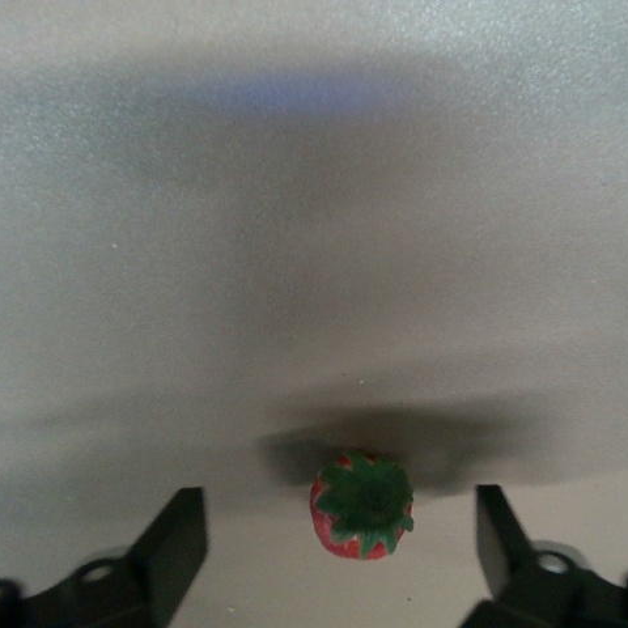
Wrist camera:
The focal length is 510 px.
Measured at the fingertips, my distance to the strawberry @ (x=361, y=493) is 14 mm.
